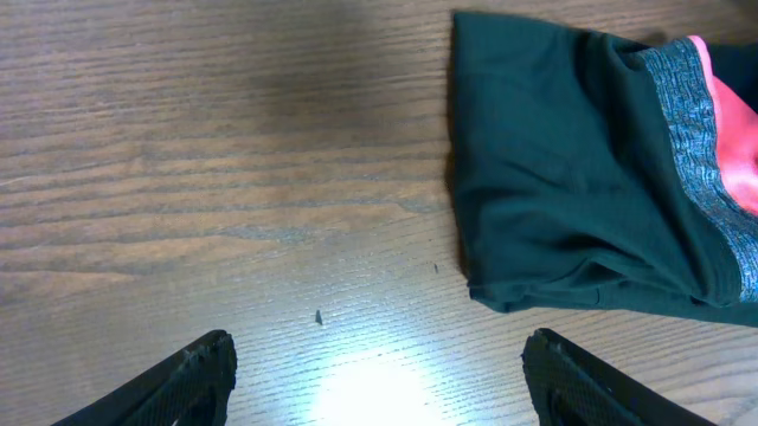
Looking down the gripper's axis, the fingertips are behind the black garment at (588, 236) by 148 millimetres.
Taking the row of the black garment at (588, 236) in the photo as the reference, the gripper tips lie below it.
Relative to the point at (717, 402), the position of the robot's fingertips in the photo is higher.
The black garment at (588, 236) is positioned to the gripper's right.
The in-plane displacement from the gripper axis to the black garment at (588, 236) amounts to 135 millimetres to the right and 51 millimetres down.
